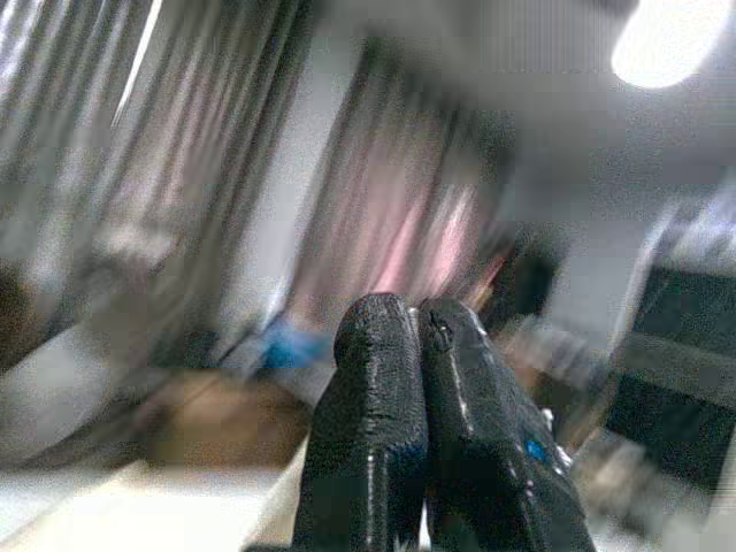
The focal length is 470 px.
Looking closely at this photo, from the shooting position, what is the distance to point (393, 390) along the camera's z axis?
0.065m

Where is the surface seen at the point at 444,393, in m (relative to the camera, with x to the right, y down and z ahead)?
(0.011, 0.017, 0.068)

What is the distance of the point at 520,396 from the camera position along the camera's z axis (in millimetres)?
69

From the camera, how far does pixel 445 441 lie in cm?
6.2

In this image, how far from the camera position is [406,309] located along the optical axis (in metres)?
0.088

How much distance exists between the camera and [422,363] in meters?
0.075

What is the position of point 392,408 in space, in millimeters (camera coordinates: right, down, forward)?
(3, 18, 63)

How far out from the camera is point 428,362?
0.245ft

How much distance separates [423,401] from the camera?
0.220ft

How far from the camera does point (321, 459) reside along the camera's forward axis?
2.42 inches

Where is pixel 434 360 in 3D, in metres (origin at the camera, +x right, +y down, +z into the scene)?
(0.010, 0.013, 0.074)

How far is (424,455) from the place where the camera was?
0.202ft
